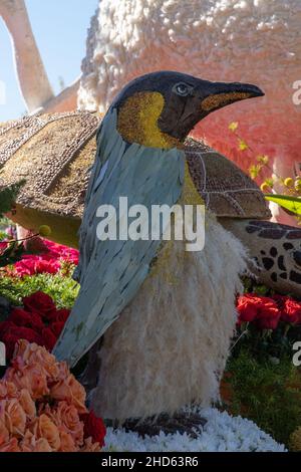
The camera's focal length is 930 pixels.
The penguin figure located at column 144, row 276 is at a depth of 2.30 meters.
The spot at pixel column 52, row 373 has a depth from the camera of 2.27 meters.
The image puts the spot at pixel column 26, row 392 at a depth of 2.20 meters.
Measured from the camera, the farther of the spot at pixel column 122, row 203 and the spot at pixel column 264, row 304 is the spot at pixel column 264, row 304.
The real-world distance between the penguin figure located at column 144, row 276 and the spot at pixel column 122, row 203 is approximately 0.19 meters.
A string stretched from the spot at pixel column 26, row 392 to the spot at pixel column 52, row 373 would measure 0.09 meters.
